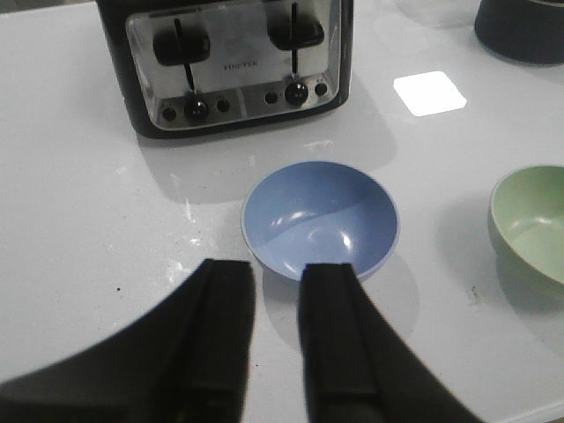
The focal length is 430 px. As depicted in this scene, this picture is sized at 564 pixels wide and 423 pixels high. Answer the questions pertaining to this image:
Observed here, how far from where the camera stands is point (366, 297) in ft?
0.332

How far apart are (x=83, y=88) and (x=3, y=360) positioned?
0.371 m

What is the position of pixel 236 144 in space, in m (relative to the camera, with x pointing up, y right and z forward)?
(0.057, -0.055, 0.513)

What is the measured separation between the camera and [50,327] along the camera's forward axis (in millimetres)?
369

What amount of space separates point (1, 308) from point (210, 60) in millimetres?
300

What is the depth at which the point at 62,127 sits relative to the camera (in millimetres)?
539

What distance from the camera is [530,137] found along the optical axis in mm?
507

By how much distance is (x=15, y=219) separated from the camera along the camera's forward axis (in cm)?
44.6

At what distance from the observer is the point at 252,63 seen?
1.515ft

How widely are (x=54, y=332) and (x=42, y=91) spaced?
0.364 metres

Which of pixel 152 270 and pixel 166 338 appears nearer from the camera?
pixel 166 338

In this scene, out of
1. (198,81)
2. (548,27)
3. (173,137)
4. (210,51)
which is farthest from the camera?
(548,27)

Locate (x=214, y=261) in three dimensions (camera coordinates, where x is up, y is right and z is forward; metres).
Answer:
(-0.019, -0.018, 0.115)

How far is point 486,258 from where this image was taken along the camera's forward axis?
1.320ft

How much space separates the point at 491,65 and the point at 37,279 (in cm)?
61.0

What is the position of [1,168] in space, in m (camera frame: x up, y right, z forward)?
(0.026, -0.319, 0.494)

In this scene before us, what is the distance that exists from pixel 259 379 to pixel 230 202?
182mm

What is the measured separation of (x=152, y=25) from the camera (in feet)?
1.330

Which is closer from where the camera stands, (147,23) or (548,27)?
(147,23)

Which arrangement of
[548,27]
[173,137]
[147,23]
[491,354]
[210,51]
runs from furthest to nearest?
[548,27] → [173,137] → [210,51] → [147,23] → [491,354]

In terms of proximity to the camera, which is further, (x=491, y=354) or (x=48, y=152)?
(x=48, y=152)

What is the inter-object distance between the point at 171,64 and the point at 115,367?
389 millimetres

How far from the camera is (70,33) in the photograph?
0.689 metres
